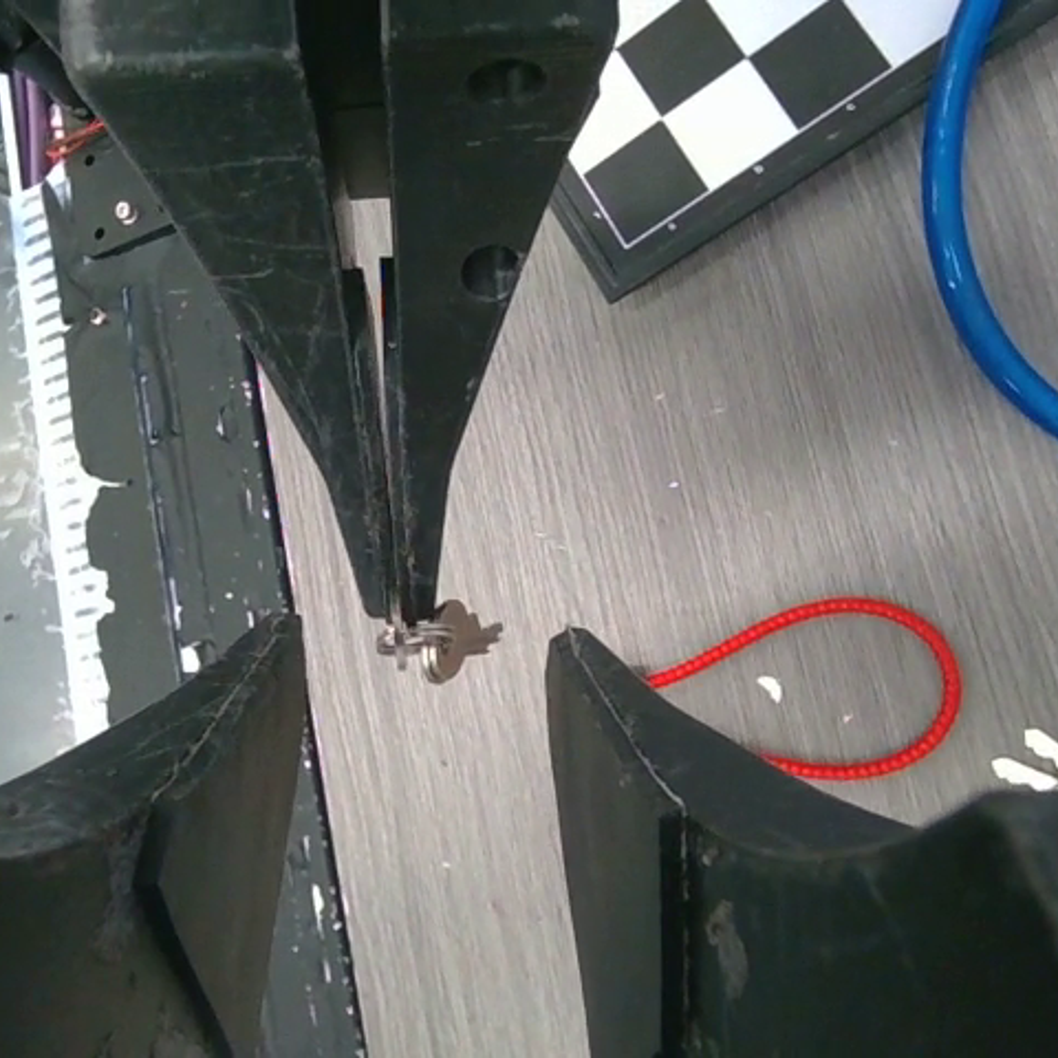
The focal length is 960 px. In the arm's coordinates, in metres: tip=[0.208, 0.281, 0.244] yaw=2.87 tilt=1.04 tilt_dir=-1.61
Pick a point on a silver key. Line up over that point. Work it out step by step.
Silver key: at (468, 640)
Where the gripper would land: (655, 640)
Gap right in the image ~ -0.004 m
Gap up in the image ~ 0.000 m
Image right, in the arm's axes = (cos(yaw), sin(yaw)) = (cos(2.87), sin(2.87)) = (-0.963, 0.268)
Image up, in the arm's axes = (-sin(yaw), cos(yaw)) = (-0.268, -0.963)
Move = gap right * image right + gap up * image up = -0.004 * (-0.963, 0.268) + 0.000 * (-0.268, -0.963) = (0.004, -0.001) m
Target = tip + move = (0.208, 0.281) + (0.004, -0.001) = (0.212, 0.280) m
Length of the move = sqrt(0.004**2 + (-0.001)**2) = 0.004 m
Lined up before moving (within 0.02 m)? 0.004 < 0.02, so yes
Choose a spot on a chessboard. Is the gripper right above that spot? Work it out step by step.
Chessboard: at (746, 82)
Where the gripper would land: (655, 640)
Gap right in the image ~ 0.041 m
Gap up in the image ~ 0.202 m
Image right, in the arm's axes = (cos(yaw), sin(yaw)) = (cos(2.87), sin(2.87)) = (-0.963, 0.268)
Image up, in the arm's axes = (-sin(yaw), cos(yaw)) = (-0.268, -0.963)
Move = gap right * image right + gap up * image up = 0.041 * (-0.963, 0.268) + 0.202 * (-0.268, -0.963) = (-0.094, -0.184) m
Target = tip + move = (0.208, 0.281) + (-0.094, -0.184) = (0.114, 0.097) m
Length of the move = sqrt((-0.094)**2 + (-0.184)**2) = 0.207 m
Lined up (within 0.02 m)? 0.207 >= 0.02, so no
